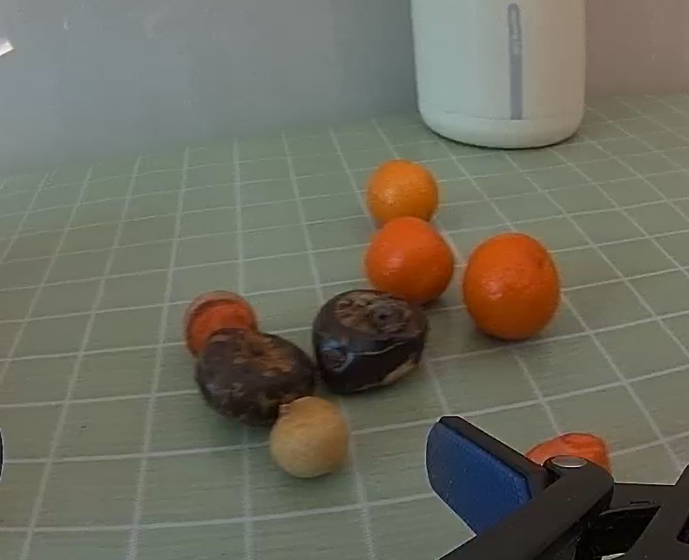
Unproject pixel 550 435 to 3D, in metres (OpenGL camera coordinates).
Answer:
(0.076, -0.055, -0.222)

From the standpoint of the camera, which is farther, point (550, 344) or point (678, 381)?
point (550, 344)

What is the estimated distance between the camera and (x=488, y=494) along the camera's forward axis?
11.2cm

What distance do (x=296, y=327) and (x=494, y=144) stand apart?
0.232 metres

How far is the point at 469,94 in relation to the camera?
0.432 metres

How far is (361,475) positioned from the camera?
214 millimetres

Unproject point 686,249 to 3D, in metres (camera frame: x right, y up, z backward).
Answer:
(0.189, 0.015, -0.321)

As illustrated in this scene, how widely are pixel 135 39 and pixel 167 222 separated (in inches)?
8.01

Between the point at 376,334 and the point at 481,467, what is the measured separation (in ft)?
0.416

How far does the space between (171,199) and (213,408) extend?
0.744 ft

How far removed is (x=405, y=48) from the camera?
20.68 inches

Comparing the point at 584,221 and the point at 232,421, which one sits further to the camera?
the point at 584,221

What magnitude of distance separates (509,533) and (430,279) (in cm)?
20.5

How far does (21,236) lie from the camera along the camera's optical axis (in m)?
0.386

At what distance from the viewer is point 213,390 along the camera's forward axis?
222 millimetres

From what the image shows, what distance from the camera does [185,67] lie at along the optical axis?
1.669 ft

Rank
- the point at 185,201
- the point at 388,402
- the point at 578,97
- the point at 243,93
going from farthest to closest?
the point at 243,93, the point at 578,97, the point at 185,201, the point at 388,402

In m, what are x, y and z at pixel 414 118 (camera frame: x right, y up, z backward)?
(0.059, 0.129, -0.517)

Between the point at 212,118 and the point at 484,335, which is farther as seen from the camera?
the point at 212,118

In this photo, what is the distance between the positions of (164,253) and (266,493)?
18.6 cm

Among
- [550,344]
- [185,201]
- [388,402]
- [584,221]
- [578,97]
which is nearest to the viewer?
[388,402]

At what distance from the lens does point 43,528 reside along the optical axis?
0.631 feet

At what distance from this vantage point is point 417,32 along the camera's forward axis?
450 mm
